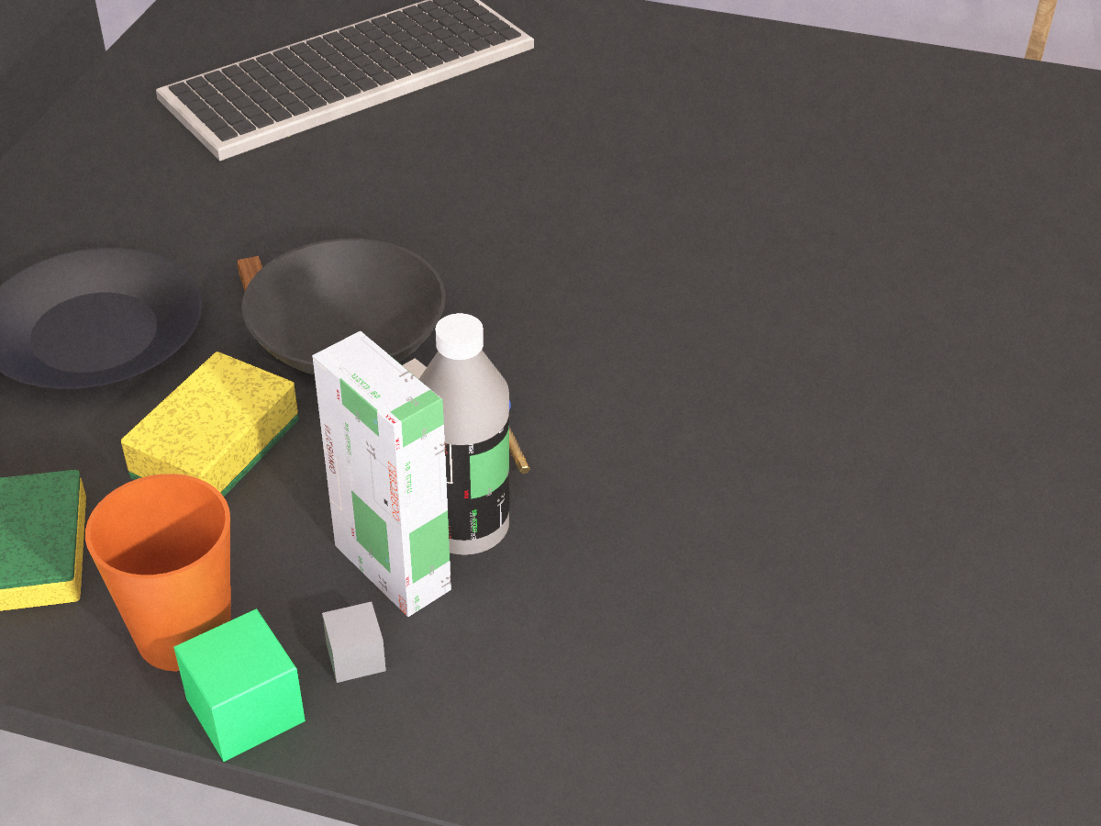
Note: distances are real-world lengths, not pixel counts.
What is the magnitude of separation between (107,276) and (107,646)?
1.264 ft

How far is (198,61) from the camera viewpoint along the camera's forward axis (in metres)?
1.543

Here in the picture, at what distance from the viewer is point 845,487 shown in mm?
1120

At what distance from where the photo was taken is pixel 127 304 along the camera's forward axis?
1254mm

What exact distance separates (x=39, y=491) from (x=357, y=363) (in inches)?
11.05

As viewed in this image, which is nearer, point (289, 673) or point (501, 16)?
point (289, 673)

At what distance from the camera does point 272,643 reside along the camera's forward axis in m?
0.938

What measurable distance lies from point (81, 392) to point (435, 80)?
520mm

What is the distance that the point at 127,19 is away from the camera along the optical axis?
3007 millimetres

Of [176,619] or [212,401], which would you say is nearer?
[176,619]

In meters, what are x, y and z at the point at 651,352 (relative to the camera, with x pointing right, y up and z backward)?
(0.081, 0.048, -1.227)

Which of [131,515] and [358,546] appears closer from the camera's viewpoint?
[131,515]

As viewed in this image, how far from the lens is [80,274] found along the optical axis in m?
1.269

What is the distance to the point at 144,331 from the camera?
1.229 metres

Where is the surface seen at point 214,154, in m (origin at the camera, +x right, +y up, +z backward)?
(-0.312, 0.239, -1.416)

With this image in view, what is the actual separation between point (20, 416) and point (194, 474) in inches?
7.25

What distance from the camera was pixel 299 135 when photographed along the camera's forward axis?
56.98 inches
